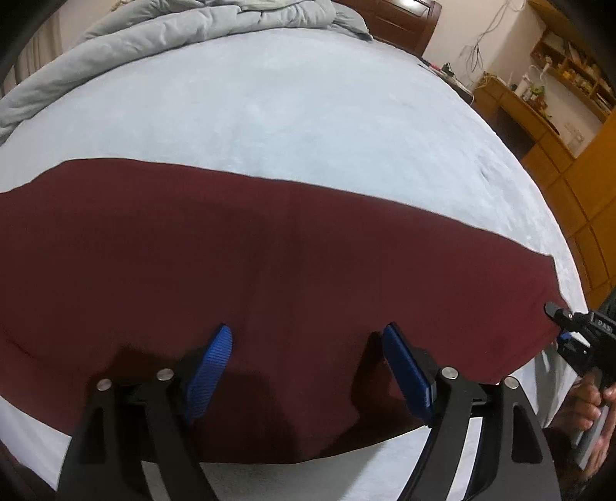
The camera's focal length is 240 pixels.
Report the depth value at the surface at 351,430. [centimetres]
10.5
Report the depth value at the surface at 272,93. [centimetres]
27.5
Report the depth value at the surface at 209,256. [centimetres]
13.3
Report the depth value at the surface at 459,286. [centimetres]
16.5
